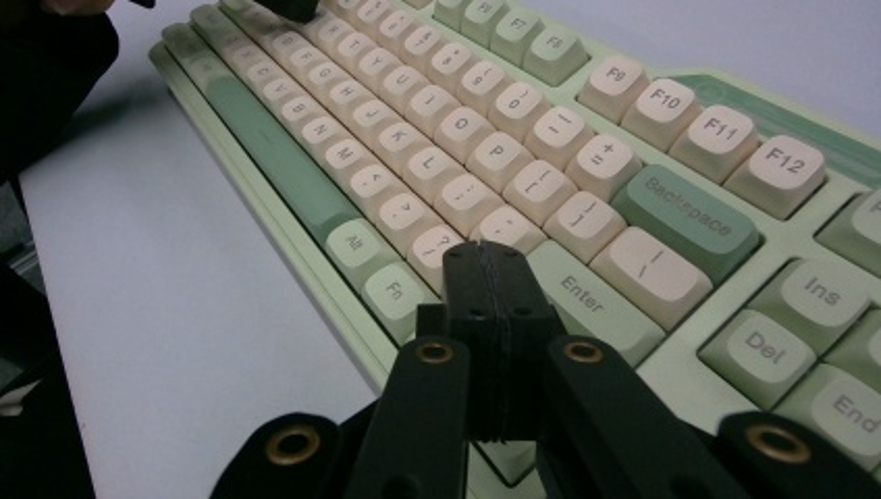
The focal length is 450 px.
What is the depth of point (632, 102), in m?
0.147
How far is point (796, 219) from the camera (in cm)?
12.2
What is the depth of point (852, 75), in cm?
17.7
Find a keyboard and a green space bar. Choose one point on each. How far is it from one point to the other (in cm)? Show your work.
Keyboard: pixel (416, 125), depth ≈ 17.4 cm
Green space bar: pixel (318, 204), depth ≈ 15.9 cm
Difference across the image ≈ 4.6 cm
Depth difference = 17.4 − 15.9 = 1.5 cm
Total distance = √(difference across the image² + depth difference²) = √(4.6² + 1.5²) = 4.8 cm
